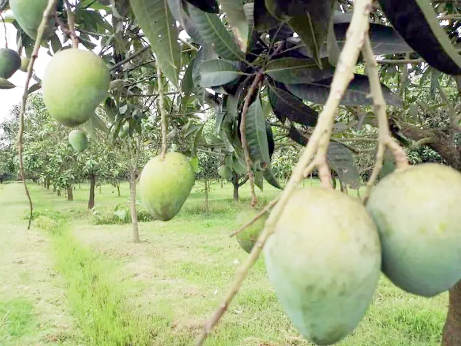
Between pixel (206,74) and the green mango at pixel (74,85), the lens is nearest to the green mango at pixel (74,85).
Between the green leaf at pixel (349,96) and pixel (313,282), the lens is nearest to pixel (313,282).
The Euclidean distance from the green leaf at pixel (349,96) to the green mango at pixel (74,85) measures 38.2cm.
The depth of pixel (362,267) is 68.6cm.
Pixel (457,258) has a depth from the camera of 72.1cm.
